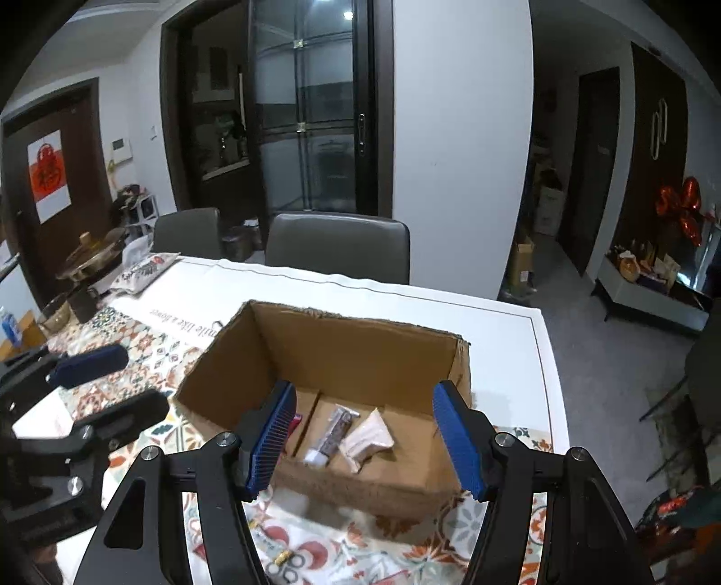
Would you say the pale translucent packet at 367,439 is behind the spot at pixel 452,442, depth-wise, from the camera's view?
Yes.
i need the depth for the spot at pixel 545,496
Around 22.9cm.
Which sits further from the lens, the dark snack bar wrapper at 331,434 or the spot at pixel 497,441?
The dark snack bar wrapper at 331,434.
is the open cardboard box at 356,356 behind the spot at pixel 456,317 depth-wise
No.
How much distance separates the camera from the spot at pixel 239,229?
Around 223.7cm.
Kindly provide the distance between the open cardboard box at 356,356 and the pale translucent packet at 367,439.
Around 9.4cm.
